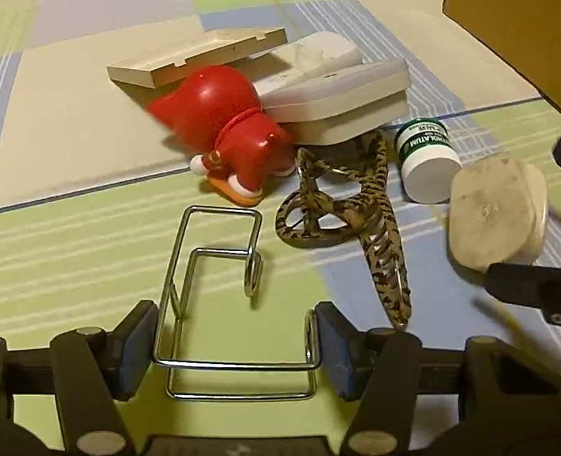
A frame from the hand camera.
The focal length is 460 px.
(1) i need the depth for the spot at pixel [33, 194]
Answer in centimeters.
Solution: The spot at pixel [33, 194] sits about 21.4 centimeters away.
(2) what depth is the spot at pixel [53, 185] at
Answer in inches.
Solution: 8.6 inches, roughly.
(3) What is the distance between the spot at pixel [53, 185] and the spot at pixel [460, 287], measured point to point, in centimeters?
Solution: Roughly 20.5 centimeters in a straight line.
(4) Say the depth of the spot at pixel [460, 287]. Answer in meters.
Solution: Somewhere near 0.194 meters.
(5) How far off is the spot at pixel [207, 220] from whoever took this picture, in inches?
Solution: Somewhere near 8.3 inches.
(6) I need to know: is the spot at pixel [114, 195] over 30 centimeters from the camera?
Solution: No.
